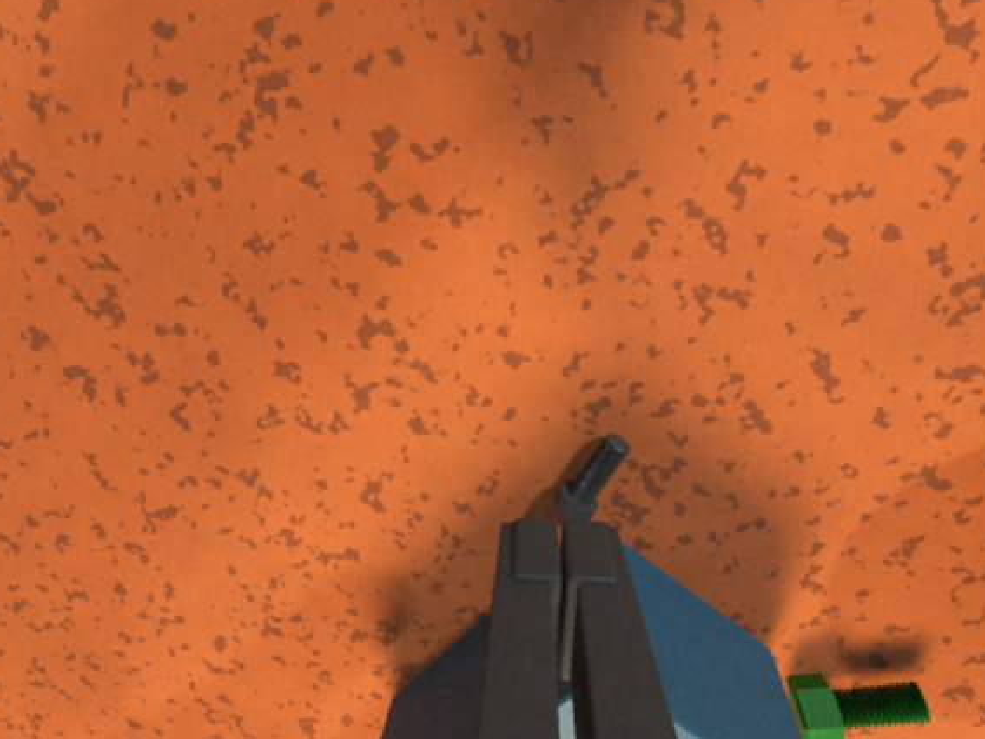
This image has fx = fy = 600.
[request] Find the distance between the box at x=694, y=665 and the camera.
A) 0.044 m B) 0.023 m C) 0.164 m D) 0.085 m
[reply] C)
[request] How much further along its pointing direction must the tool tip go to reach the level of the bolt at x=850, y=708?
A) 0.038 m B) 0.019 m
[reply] A)
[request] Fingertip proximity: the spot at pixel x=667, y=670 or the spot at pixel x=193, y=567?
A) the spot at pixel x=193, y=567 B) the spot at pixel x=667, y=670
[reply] B)
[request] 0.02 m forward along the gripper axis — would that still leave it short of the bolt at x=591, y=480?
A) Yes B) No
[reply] A)
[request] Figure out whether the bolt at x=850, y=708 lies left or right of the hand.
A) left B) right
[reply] B)
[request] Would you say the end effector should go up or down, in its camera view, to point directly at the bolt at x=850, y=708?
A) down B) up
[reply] A)
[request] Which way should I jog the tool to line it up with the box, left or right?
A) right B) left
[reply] A)
